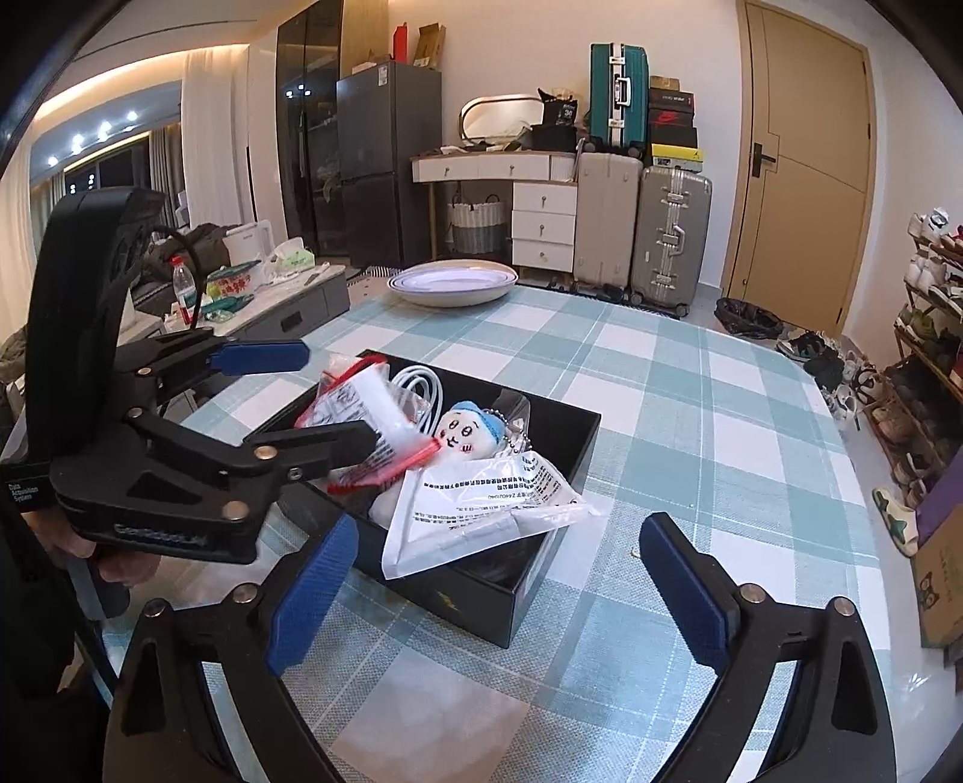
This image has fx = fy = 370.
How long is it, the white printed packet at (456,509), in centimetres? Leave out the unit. 7.4
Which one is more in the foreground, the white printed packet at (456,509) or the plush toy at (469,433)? white printed packet
